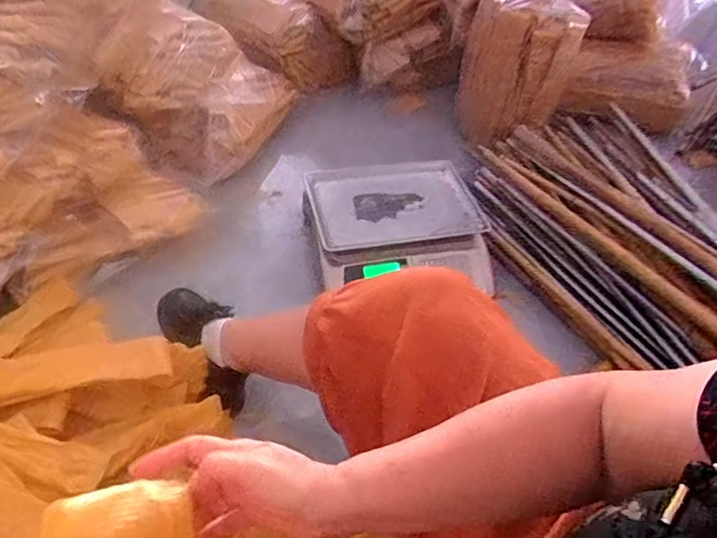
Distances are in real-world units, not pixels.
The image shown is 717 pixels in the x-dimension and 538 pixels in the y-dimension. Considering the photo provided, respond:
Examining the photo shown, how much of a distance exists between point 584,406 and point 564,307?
728mm

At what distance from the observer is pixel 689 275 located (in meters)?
0.916

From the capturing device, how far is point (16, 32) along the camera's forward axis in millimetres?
888

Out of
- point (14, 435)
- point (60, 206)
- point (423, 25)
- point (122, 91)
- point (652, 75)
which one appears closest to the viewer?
point (14, 435)

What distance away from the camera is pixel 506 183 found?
3.797 ft

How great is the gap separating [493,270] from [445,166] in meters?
0.287

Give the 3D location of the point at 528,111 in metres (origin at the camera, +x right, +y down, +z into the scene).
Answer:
(0.468, -0.435, 1.457)

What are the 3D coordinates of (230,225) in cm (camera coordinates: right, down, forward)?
(-27.0, -9.1, 111.0)

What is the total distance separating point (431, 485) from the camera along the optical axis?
376mm

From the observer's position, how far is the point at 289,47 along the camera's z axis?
148.5 centimetres

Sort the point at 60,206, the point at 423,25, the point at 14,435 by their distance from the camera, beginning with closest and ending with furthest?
the point at 14,435, the point at 60,206, the point at 423,25

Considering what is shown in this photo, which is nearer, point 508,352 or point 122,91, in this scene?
point 508,352

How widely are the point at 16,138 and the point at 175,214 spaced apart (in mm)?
289

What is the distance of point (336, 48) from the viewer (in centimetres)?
146.9

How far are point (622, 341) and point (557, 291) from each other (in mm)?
151

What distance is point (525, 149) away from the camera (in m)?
1.244

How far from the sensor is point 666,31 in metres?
1.678

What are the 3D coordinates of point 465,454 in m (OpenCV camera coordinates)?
(0.076, 0.132, 0.377)

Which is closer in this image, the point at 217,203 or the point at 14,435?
the point at 14,435

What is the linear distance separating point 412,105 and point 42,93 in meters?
1.104

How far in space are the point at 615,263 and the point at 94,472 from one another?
0.942 metres

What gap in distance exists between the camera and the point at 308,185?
3.755ft

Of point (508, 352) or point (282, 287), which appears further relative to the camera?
point (282, 287)
